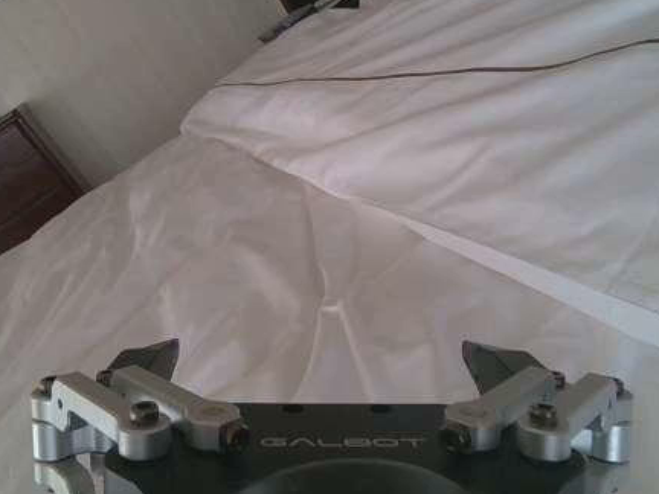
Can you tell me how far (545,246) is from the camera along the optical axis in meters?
0.41

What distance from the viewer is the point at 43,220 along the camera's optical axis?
283.6 cm

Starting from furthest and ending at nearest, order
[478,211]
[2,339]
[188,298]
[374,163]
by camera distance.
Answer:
[2,339] > [188,298] > [374,163] > [478,211]

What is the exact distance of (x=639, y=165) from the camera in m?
0.38

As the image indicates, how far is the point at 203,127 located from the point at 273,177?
540 mm

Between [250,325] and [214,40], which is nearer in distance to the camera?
[250,325]

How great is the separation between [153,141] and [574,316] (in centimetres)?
326.6

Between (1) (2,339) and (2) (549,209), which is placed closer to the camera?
(2) (549,209)

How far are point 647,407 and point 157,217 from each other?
31.55 inches

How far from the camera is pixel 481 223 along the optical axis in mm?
474

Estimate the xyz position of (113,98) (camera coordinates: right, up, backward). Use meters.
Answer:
(-1.206, 0.832, -3.235)

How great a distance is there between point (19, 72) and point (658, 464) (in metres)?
3.41

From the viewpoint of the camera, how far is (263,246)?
726 mm

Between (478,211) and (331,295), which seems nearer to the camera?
(478,211)

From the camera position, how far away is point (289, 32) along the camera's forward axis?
56.73 inches

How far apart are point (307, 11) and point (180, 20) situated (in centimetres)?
139.1

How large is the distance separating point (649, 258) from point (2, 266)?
139.6cm

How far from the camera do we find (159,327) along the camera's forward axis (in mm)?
699

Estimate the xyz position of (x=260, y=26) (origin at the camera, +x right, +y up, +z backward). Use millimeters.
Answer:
(-407, 1297, -3430)

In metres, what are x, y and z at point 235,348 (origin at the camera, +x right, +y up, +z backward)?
(-0.091, -0.098, -0.581)

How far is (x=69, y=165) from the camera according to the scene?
10.615ft

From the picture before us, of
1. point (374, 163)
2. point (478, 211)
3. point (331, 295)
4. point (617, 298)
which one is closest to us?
point (617, 298)

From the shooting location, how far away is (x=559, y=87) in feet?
1.54
